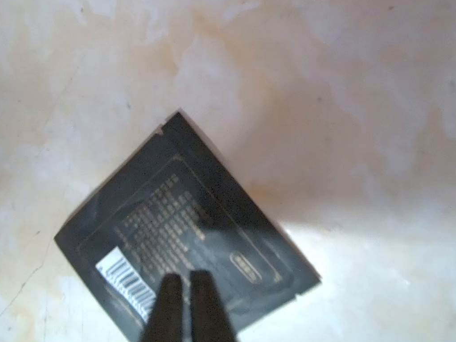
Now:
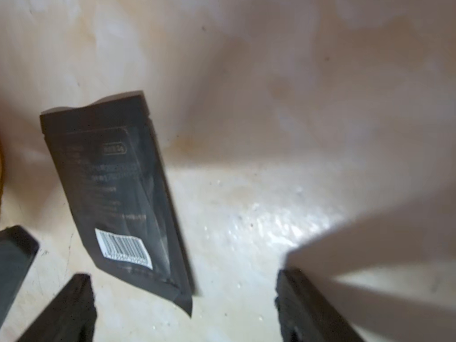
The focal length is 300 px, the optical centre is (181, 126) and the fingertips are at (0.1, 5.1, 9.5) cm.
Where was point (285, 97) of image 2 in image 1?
[379, 173]
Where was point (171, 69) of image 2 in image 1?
[270, 123]
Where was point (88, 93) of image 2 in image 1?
[141, 118]
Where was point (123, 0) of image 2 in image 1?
[233, 46]
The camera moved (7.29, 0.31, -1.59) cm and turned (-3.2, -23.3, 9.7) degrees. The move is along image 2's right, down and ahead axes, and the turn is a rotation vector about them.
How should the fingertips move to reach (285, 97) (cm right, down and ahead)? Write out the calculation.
Match in image 1: (379, 173)
Lens distortion: small
Without the rotation = (379, 173) rotated by (3.2, 23.3, -9.7) degrees = (643, 110)
Parallax in x = 643 − 285 = 358 px
Pixels from centre = 643 − 181 = 462 px
Depth = (focal length × move right − pixels from centre × move ahead) / parallax = (300 × 7.29 − 462 × (-1.59)) / 358 = (2187 − (-734.58)) / 358 = 2921.58 / 358 = 8.2 cm
Right of the camera = (x − centre x) × depth / focal length = (285 − 181) × 8.2 / 300 = 2.8 cm
Down from the camera = (y − centre y) × depth / focal length = (97 − 126) × 8.2 / 300 = -0.8 cm
Offset = (right, down, depth) − fingertips = (2.8, -0.8, 8.2) − (0.1, 5.1, 9.5) = (2.7, -5.9, -1.3) cm
Would closing now pinch that exact spot? no
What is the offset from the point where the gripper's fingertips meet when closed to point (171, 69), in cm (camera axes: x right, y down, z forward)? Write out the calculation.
Match in image 1: (270, 123)
Lens distortion: small
Without the rotation = (270, 123) rotated by (3.2, 23.3, -9.7) degrees = (427, 72)
Parallax in x = 427 − 171 = 256 px
Pixels from centre = 427 − 181 = 246 px
Depth = (focal length × move right − pixels from centre × move ahead) / parallax = (300 × 7.29 − 246 × (-1.59)) / 256 = (2187 − (-391.14)) / 256 = 2578.14 / 256 = 10.1 cm
Right of the camera = (x − centre x) × depth / focal length = (171 − 181) × 10.1 / 300 = -0.3 cm
Down from the camera = (y − centre y) × depth / focal length = (69 − 126) × 10.1 / 300 = -1.9 cm
Offset = (right, down, depth) − fingertips = (-0.3, -1.9, 10.1) − (0.1, 5.1, 9.5) = (-0.4, -7.0, 0.6) cm
Would closing now pinch that exact spot? no
